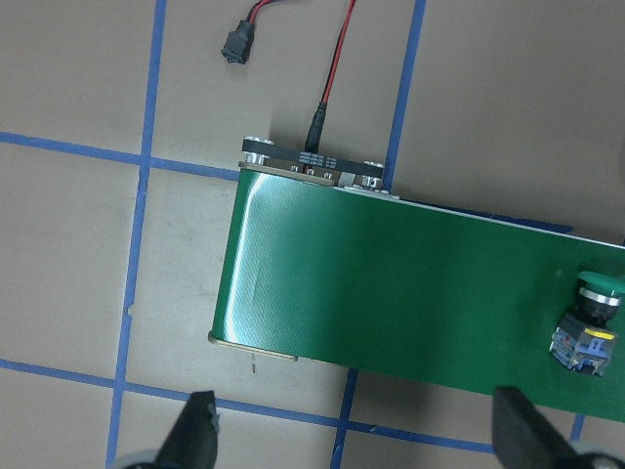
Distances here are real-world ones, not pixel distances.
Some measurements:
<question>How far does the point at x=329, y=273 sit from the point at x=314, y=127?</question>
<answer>approximately 5.6 inches</answer>
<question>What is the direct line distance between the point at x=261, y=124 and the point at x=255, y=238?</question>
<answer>approximately 4.9 inches</answer>
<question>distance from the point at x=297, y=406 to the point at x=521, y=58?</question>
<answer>approximately 16.0 inches</answer>
